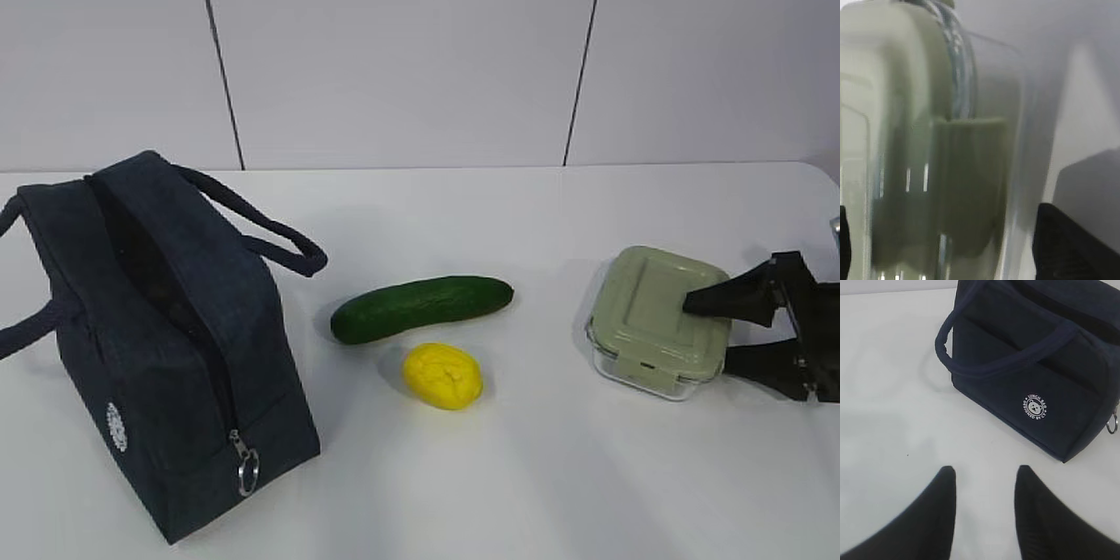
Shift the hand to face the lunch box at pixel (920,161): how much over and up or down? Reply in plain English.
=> In the wrist camera view, aligning the jaws with the lunch box at pixel (920,161) takes a move of 5 mm left and 32 mm up.
